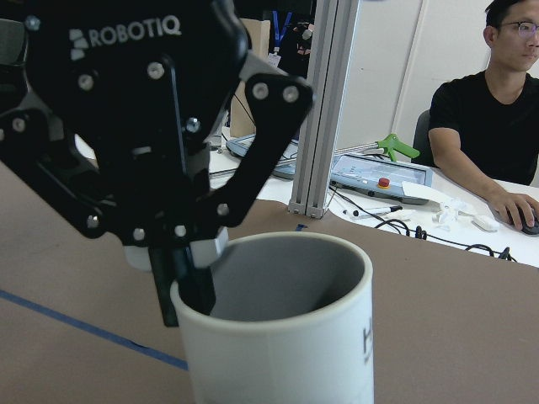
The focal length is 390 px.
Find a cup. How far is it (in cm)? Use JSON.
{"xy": [285, 336], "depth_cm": 14.4}
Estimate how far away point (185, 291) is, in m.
0.182
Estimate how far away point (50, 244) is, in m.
0.591
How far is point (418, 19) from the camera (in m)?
2.172
